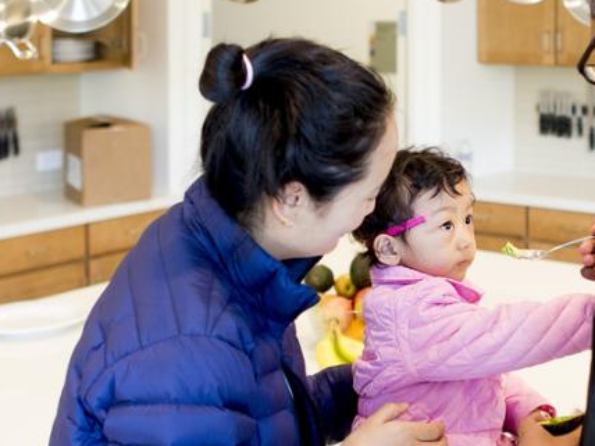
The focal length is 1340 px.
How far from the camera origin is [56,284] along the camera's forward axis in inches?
208

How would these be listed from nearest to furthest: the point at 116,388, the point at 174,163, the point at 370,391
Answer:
the point at 116,388 < the point at 370,391 < the point at 174,163

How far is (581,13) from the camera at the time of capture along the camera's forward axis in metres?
2.43

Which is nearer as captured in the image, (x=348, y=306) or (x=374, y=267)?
(x=374, y=267)

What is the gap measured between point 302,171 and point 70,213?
12.9ft

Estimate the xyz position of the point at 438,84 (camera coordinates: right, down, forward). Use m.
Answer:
(0.61, -0.60, 5.82)

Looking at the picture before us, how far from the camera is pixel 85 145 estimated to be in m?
5.48

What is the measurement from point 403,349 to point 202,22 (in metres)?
4.10

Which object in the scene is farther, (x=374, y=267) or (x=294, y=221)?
(x=374, y=267)

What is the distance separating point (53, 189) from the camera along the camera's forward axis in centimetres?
599

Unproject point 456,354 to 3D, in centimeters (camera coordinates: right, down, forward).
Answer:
(21, 18, 177)

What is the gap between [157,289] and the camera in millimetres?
1523

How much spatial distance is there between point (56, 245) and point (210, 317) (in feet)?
12.6

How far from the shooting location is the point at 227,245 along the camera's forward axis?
156 centimetres

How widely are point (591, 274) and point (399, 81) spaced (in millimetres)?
4164

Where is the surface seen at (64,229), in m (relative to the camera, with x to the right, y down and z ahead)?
(-0.88, 0.03, 5.27)

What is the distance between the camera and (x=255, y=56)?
1.56m

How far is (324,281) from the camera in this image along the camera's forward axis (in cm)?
309

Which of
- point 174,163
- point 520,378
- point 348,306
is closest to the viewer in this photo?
point 520,378

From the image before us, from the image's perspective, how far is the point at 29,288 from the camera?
5.19 meters

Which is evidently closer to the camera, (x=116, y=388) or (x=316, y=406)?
(x=116, y=388)

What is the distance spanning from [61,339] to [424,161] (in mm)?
1412

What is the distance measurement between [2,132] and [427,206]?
4075 millimetres
